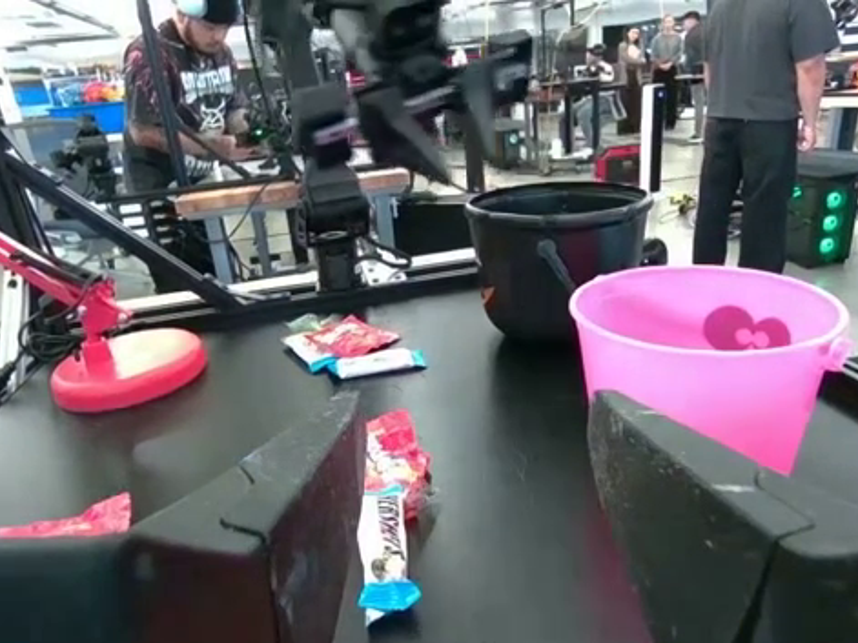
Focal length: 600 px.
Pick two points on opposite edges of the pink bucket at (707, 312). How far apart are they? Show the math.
True size ≈ 13.9 cm
Edge pixels: (576, 292), (816, 387)
Size in the image = sqrt((816 - 576)^2 + (387 - 292)^2) = 258 px
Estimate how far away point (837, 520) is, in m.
0.063
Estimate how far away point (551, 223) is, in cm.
49.4
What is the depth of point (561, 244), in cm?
50.2
